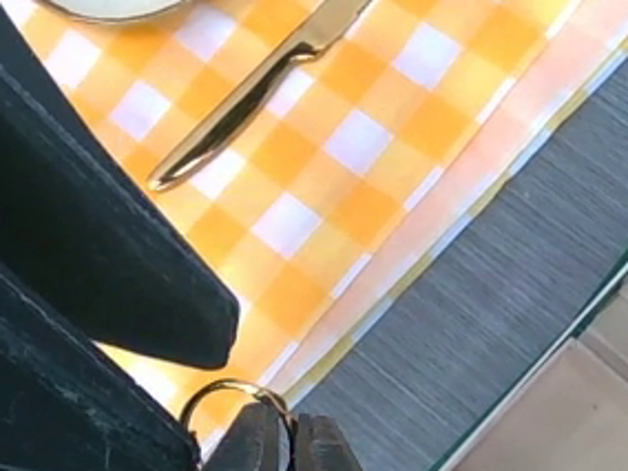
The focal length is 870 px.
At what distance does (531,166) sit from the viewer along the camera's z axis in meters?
0.403

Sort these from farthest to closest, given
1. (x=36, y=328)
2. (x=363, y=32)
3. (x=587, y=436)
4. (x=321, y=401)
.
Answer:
(x=363, y=32) → (x=321, y=401) → (x=587, y=436) → (x=36, y=328)

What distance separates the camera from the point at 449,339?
389 mm

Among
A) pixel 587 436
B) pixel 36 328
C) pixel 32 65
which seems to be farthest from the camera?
pixel 587 436

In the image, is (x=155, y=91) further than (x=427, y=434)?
Yes

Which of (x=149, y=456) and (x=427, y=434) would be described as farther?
(x=427, y=434)

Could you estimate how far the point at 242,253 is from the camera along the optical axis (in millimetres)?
413

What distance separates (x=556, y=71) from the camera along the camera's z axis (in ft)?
1.339

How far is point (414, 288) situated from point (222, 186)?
10.6cm

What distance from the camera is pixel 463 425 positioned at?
37.8 cm

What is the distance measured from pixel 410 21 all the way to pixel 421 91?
0.123 ft

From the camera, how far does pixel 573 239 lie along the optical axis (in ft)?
1.282

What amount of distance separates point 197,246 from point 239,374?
0.067m

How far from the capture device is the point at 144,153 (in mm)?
438

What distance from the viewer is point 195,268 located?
152 mm

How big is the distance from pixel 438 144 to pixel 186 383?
161 mm

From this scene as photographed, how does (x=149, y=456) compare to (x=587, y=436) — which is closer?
(x=149, y=456)

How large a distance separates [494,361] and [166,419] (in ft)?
0.902

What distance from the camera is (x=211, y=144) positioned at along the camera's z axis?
43.2 cm

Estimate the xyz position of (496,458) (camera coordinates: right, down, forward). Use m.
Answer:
(0.078, 0.096, 0.366)

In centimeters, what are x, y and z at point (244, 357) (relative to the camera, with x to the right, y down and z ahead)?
(-3.2, 5.7, 39.8)

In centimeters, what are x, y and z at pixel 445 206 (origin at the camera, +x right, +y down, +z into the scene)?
(6.0, -1.2, 40.0)
